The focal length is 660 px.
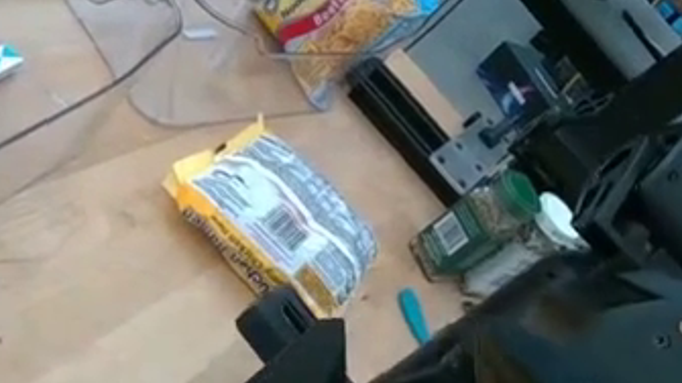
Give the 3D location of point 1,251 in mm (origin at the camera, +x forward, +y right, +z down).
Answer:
(336, -174, 31)

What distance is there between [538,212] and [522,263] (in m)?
0.051

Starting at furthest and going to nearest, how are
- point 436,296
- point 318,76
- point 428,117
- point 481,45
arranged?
point 481,45 > point 428,117 > point 318,76 > point 436,296

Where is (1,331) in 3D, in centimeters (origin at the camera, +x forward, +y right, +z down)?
(31.2, -16.2, 6.7)

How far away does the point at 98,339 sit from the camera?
33.9cm

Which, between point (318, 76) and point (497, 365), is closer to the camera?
point (497, 365)

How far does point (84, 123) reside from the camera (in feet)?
1.395

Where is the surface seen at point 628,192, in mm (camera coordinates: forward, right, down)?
(262, 115, 1)

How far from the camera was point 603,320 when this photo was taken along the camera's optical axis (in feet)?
0.635

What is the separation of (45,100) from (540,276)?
1.040ft

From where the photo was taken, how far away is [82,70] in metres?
0.453

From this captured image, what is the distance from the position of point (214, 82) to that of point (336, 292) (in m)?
0.212

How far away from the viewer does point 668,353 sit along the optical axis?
0.628 ft

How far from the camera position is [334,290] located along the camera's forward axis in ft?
1.401

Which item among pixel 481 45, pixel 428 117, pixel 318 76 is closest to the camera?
pixel 318 76

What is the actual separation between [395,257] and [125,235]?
234mm

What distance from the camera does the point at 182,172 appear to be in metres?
0.423

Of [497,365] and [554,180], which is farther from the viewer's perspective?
[554,180]

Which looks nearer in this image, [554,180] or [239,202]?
[239,202]

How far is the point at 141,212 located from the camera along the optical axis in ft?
1.341

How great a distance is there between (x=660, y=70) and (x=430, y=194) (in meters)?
0.226

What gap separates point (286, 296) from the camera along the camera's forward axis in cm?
28.2

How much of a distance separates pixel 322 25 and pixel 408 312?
26.0cm
